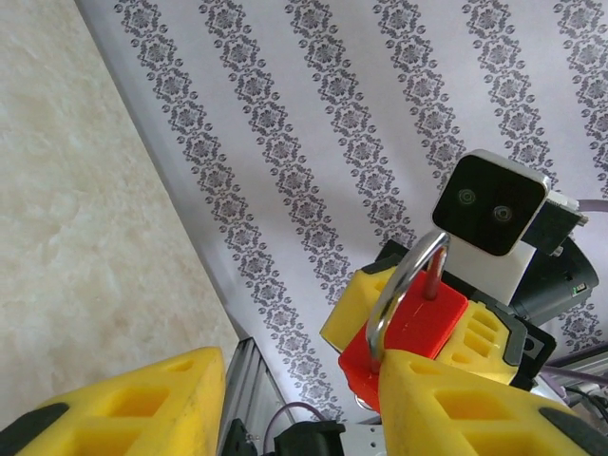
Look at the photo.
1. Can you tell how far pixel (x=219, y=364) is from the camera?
8.3 centimetres
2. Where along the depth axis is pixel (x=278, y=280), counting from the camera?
72.6 centimetres
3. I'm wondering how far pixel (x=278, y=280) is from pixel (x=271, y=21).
46.2 centimetres
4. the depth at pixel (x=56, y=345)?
30.3 centimetres
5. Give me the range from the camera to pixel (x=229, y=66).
64.8 centimetres
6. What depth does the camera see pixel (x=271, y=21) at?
63.0 centimetres
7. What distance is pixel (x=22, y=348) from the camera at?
27.4 centimetres
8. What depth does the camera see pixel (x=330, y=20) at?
62.6 centimetres
